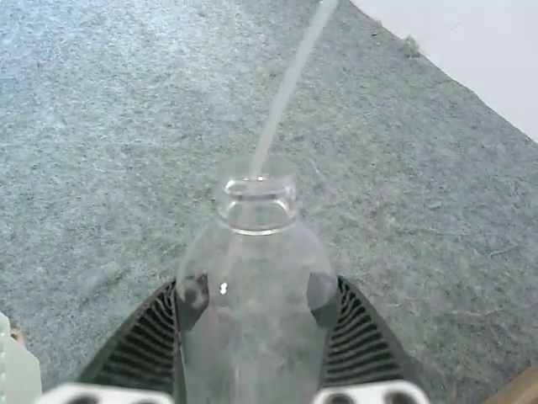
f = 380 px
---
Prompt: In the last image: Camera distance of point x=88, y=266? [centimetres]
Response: 24.9 centimetres

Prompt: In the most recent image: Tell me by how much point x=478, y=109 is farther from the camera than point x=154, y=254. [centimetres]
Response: 13.2 centimetres

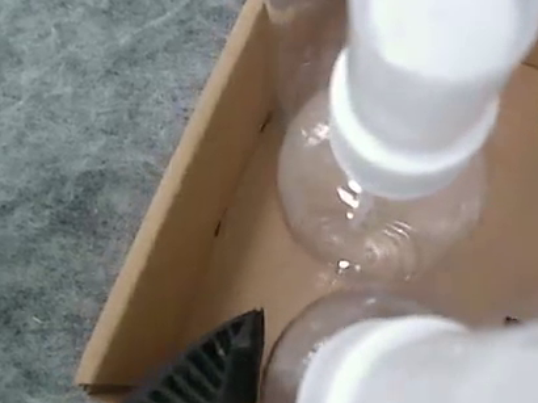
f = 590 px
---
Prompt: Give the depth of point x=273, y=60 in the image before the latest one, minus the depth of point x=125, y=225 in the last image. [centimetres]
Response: 18.6 centimetres

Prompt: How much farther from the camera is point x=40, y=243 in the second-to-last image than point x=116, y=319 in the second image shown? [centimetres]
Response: 9.9 centimetres

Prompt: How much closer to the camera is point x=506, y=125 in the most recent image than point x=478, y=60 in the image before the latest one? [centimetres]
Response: 19.9 centimetres

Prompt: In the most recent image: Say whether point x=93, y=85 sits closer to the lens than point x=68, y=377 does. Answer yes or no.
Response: No

